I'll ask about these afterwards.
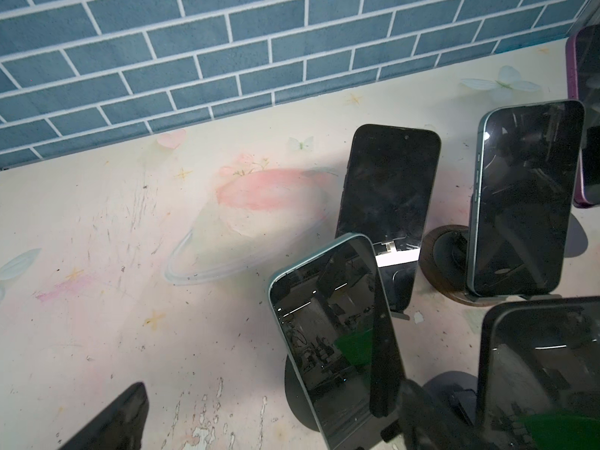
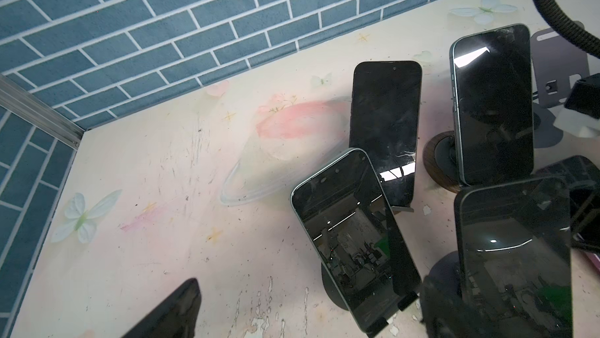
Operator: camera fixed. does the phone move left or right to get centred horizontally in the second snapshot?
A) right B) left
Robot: B) left
